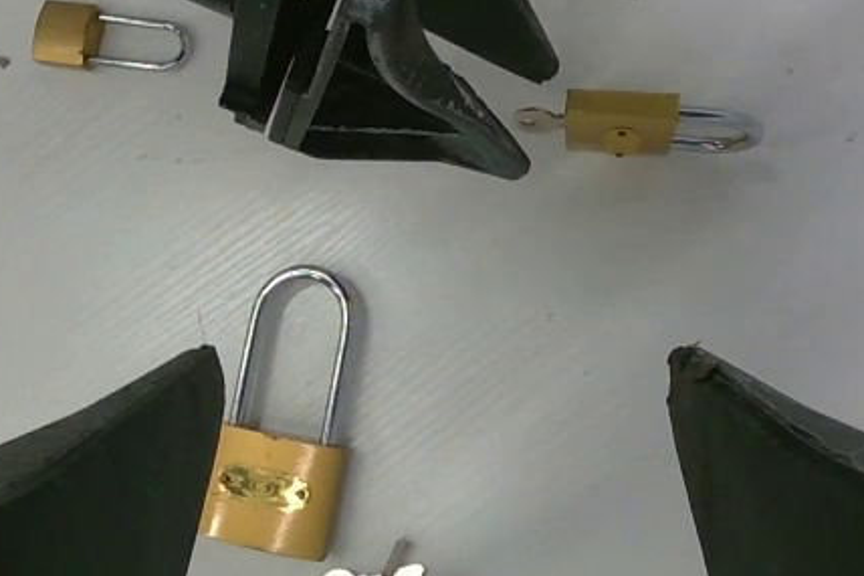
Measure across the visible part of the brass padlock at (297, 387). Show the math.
Actual size ≈ 11.2 cm
Opposite edges: (261, 548), (324, 272)
Size in the image = √((324 − 261)² + (548 − 272)²) = 283 px
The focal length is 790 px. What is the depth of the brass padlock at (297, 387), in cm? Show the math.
Depth = focal length × actual size ÷ size in the image = 790 × 11.2 ÷ 283 = 31.3 cm
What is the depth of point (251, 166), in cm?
34.6
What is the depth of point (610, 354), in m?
0.310
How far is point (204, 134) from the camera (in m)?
0.352
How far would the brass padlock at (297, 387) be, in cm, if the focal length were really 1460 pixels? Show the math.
Depth = focal length × actual size ÷ size in the image = 1460 × 11.2 ÷ 283 = 57.8 cm
